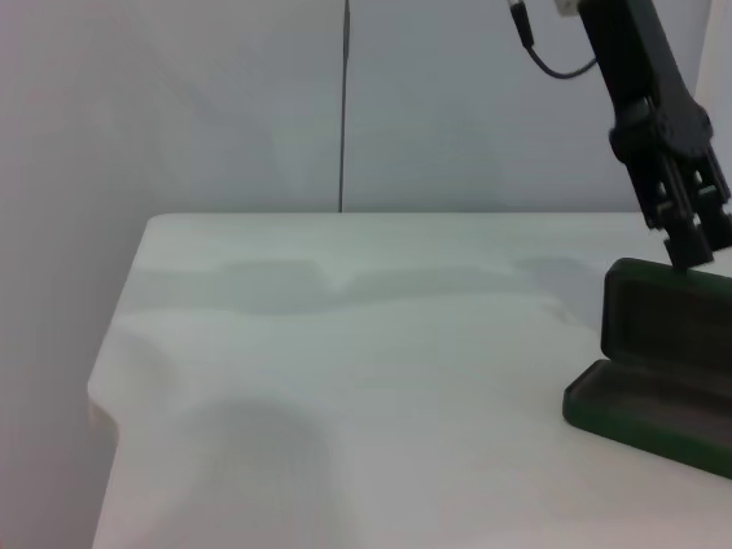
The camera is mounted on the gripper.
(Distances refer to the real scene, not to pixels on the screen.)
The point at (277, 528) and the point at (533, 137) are 596 mm apart.
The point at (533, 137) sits 836 mm from the camera.
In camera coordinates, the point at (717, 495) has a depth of 393 mm.
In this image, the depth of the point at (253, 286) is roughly 603 mm.
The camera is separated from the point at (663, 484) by 398 mm.
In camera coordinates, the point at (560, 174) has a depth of 860 mm.
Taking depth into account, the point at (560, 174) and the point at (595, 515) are 549 mm apart.
